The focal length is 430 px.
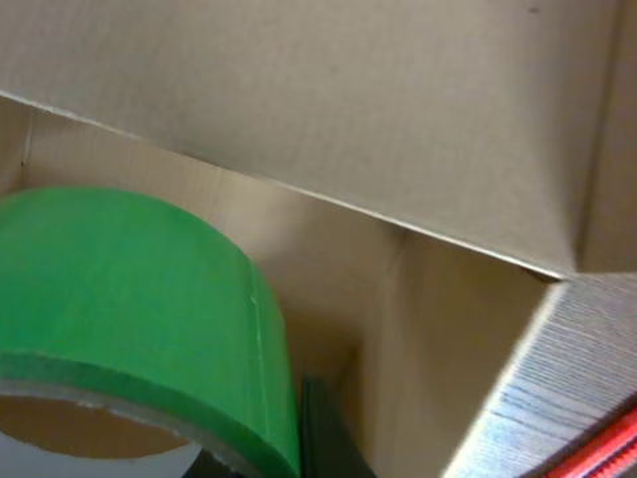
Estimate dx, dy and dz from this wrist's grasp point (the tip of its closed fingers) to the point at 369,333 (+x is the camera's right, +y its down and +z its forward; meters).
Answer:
(0.035, 0.016, 0.137)

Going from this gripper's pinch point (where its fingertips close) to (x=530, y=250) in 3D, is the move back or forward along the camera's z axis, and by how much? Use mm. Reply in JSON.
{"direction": "forward", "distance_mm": 33}

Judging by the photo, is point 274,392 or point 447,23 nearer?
point 274,392

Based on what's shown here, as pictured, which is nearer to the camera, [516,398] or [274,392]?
[274,392]

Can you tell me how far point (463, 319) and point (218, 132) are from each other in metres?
0.105

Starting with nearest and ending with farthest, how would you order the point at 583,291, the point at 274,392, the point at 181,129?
1. the point at 274,392
2. the point at 181,129
3. the point at 583,291

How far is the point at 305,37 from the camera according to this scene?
0.109m

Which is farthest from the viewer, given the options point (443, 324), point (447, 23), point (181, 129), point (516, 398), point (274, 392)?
point (516, 398)

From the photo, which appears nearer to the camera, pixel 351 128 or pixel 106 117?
pixel 106 117

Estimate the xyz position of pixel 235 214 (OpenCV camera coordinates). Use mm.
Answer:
(-40, -12, 206)

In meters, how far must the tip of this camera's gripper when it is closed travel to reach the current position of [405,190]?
0.061

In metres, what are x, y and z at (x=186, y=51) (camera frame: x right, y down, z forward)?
(-0.031, -0.044, 0.099)

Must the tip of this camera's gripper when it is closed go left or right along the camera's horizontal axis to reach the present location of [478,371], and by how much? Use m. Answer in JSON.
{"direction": "right", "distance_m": 0.057}

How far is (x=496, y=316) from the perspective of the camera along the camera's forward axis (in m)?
0.137

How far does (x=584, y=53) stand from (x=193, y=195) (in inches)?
6.27

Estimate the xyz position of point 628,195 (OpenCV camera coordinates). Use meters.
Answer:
(0.083, -0.012, 0.122)

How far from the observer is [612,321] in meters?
0.252

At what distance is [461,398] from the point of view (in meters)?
0.141

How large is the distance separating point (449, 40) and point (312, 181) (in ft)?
0.193

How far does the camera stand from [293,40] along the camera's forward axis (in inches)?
4.26

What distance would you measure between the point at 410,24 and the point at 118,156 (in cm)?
13.8

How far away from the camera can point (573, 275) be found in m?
0.125

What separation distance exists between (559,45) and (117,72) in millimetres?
129

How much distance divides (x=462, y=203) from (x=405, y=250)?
100 mm

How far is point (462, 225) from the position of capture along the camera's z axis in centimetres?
12.3

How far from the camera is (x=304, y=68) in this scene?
0.358 feet

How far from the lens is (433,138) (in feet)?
0.397
